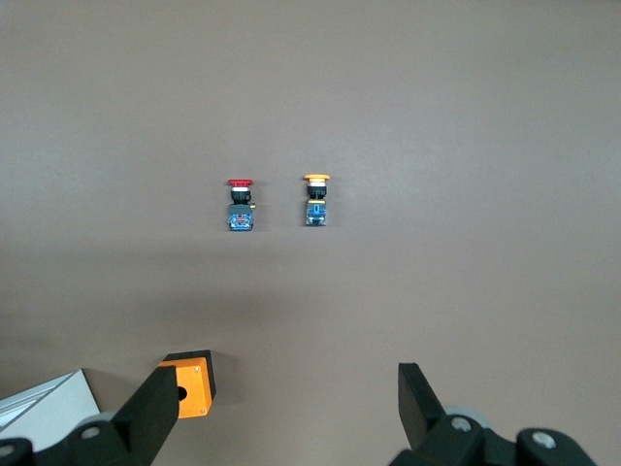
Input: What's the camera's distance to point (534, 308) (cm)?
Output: 61.5 cm
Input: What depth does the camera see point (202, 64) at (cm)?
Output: 56.8 cm
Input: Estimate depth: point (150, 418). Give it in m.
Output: 0.125 m
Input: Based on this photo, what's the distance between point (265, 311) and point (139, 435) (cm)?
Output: 49.4 cm
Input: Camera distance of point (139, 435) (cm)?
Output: 11.7 cm
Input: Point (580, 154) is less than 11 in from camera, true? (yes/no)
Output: no
